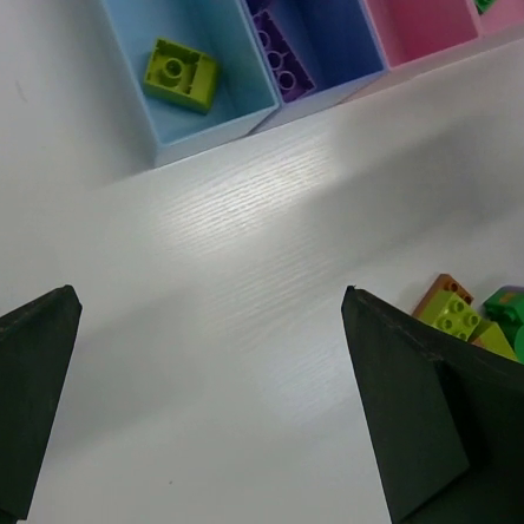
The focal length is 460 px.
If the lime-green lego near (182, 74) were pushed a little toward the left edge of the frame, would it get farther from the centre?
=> yes
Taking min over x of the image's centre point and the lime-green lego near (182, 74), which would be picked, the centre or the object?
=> the object
